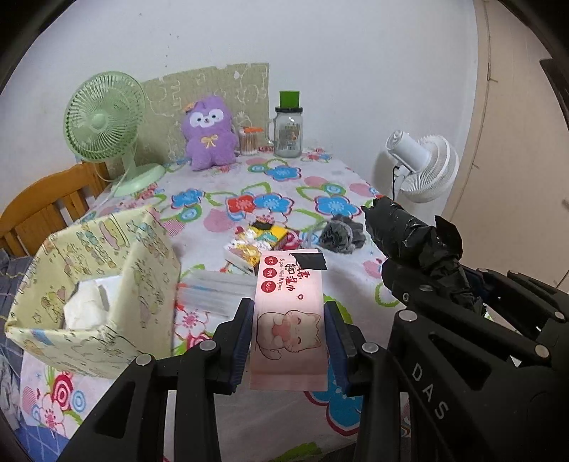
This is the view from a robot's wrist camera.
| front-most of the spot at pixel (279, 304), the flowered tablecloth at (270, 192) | The spot at pixel (279, 304) |
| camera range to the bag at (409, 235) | 11.1 centimetres |
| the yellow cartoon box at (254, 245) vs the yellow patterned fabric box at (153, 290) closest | The yellow patterned fabric box |
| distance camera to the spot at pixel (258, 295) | 12.5 centimetres |
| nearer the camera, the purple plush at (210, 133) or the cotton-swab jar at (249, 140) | The purple plush |
